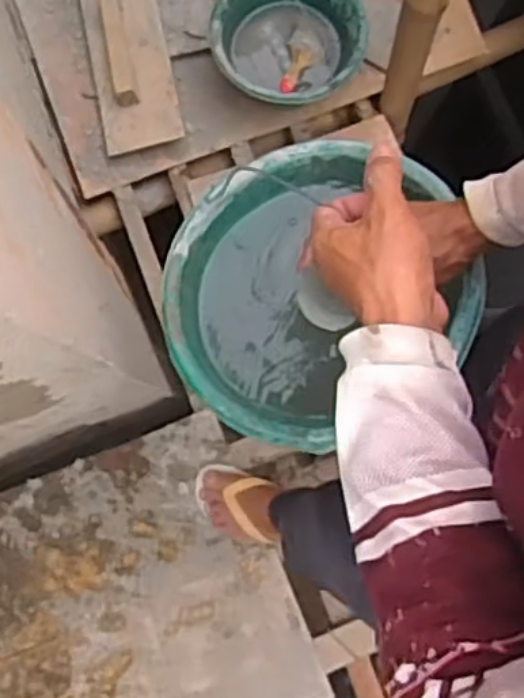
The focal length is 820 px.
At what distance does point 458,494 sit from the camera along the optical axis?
0.445 metres

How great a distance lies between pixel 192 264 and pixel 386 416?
326mm

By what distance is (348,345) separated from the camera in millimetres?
494

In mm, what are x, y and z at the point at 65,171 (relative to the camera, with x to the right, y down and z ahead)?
(-358, -324, 1440)

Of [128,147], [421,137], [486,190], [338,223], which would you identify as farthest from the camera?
[421,137]

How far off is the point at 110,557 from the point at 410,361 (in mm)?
1013

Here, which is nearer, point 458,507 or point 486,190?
point 458,507

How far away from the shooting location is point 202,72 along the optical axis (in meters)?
1.514

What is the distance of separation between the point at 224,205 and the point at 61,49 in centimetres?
96.6

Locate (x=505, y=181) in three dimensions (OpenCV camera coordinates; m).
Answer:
(0.181, -0.127, 0.616)

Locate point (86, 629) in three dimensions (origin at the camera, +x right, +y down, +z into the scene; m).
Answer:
(-0.283, 0.442, 1.344)

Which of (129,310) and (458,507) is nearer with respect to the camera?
(458,507)

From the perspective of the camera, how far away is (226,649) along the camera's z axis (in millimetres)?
1349

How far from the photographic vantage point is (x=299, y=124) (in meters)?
1.543

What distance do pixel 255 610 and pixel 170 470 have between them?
0.255 metres

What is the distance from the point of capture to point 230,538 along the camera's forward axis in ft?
4.500

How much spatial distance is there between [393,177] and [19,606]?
3.600 ft

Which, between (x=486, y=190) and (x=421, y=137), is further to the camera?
(x=421, y=137)

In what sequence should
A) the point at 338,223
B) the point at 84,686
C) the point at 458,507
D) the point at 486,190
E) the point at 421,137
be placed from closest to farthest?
the point at 458,507 → the point at 338,223 → the point at 486,190 → the point at 84,686 → the point at 421,137

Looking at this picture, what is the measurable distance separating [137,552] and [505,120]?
178.0cm

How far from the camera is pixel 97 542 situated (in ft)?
4.483

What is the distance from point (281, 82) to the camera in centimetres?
144.7

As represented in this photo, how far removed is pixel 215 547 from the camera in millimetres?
1377
